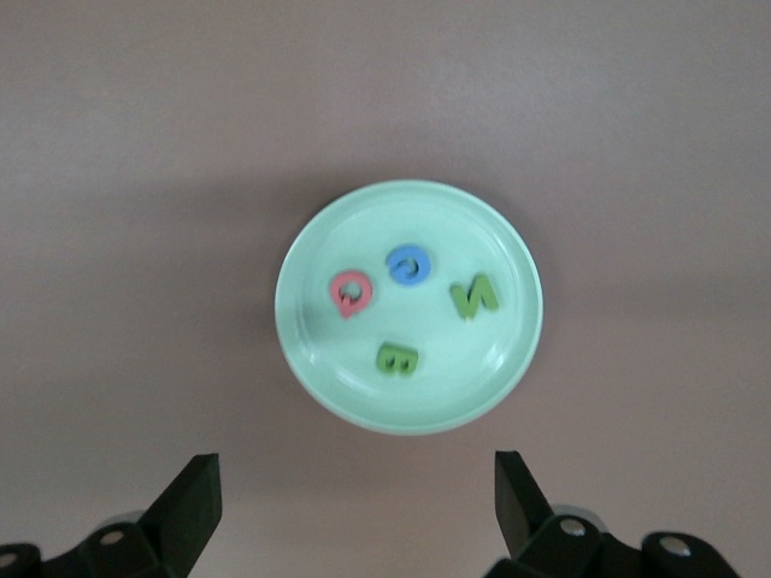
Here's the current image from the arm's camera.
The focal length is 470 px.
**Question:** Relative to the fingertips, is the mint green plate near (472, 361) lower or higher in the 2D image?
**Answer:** higher

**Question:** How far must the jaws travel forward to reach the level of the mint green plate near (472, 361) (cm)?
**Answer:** 20.9

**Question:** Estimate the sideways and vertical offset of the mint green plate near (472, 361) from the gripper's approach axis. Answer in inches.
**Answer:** 3.2 to the right, then 0.8 down

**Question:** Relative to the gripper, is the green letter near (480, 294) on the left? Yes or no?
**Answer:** no

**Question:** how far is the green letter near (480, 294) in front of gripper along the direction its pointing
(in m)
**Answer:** 0.197

